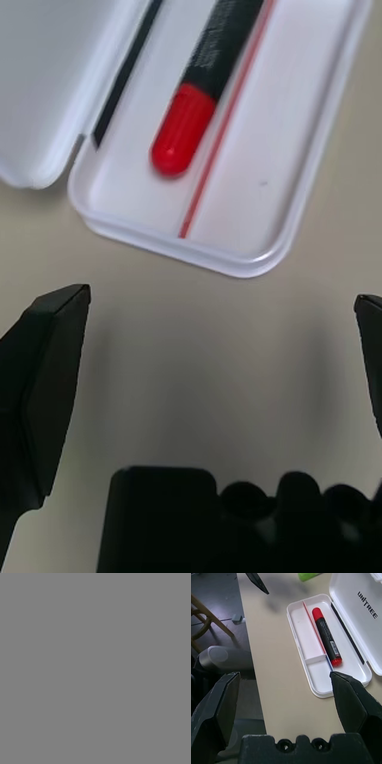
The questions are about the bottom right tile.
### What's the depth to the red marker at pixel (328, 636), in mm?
274mm.

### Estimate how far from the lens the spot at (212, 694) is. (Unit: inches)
3.4in.

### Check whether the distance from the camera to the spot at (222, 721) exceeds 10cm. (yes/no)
No.

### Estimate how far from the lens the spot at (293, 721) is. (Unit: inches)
9.1in.

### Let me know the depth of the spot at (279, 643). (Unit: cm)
30.0cm.

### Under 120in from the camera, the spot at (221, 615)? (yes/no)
Yes.

